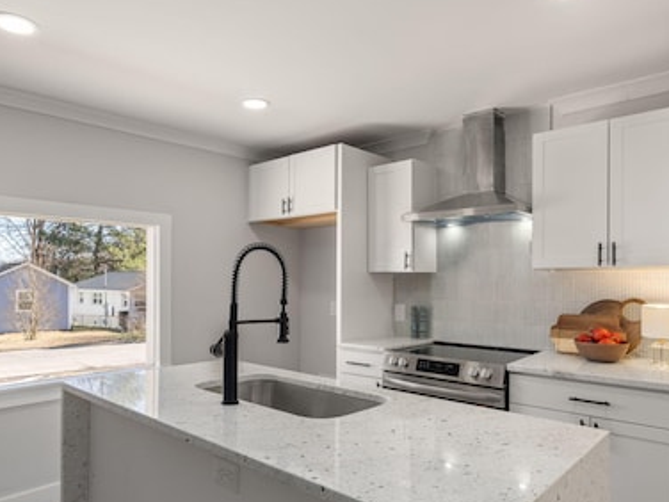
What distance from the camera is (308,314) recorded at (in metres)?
4.41

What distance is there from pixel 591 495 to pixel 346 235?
256cm

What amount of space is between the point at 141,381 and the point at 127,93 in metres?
1.79

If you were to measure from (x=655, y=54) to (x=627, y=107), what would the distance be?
41 centimetres

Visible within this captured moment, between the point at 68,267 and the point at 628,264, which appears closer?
the point at 628,264

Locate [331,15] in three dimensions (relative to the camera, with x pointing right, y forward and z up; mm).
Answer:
(-10, 2178, 954)

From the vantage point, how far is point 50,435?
3.02 metres

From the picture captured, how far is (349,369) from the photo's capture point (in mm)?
3440

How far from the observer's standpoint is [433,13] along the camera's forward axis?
7.05 ft

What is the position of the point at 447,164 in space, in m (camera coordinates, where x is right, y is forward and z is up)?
(0.81, 3.71, 0.60)

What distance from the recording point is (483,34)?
232 cm

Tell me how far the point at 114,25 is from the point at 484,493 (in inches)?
90.2

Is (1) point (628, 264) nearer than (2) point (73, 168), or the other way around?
(1) point (628, 264)

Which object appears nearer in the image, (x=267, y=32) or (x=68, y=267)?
(x=267, y=32)

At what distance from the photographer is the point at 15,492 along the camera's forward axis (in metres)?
2.83

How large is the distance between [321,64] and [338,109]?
0.65 m

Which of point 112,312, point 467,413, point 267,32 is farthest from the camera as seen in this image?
point 112,312

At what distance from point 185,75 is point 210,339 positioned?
1.98 metres

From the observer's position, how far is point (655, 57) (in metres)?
2.56

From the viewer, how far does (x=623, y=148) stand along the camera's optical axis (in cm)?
260

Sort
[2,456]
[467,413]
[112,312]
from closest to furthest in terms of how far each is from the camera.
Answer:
[467,413]
[2,456]
[112,312]

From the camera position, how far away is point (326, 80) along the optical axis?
2.86 meters

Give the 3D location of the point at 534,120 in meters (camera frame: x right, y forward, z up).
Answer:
(1.25, 3.26, 0.80)
